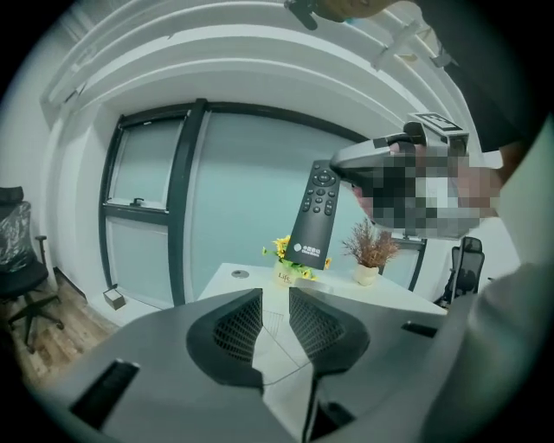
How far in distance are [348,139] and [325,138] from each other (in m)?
0.219

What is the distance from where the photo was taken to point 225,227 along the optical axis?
87.0cm

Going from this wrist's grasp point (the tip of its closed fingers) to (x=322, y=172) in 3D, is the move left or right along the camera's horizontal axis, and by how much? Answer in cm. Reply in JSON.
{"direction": "right", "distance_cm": 5.4}

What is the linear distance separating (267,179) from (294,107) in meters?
0.554

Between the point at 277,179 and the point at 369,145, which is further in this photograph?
the point at 277,179

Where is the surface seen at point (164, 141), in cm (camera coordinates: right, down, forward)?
(-85.8, -62.6, 72.5)

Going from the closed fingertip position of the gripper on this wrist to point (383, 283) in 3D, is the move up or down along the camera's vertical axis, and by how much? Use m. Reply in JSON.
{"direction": "down", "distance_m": 0.228}

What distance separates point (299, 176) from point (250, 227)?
19.54 inches

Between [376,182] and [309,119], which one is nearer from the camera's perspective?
[376,182]

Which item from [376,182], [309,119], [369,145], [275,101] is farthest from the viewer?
[309,119]

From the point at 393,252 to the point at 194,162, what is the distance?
121.9 centimetres

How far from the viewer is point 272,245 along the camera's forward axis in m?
0.910

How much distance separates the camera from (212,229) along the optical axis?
86.1 centimetres

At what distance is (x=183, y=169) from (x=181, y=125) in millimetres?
409

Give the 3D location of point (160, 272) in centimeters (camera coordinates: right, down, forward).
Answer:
(-93.5, 40.1, 81.3)

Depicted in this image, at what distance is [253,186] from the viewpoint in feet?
2.819

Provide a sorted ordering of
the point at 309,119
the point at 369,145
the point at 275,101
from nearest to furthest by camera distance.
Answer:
the point at 369,145
the point at 275,101
the point at 309,119

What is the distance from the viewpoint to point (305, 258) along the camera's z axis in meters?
0.121

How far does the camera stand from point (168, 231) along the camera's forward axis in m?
0.729

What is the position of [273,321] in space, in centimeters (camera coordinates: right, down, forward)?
(-0.8, 23.5, 26.7)

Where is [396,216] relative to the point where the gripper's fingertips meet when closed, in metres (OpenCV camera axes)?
(0.138, -0.061, 0.017)

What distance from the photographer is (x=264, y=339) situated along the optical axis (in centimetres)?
21.3

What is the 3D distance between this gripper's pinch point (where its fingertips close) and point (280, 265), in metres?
0.336

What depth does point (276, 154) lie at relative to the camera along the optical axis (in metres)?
0.852

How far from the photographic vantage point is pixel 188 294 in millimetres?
861

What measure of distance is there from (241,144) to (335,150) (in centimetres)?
70.2
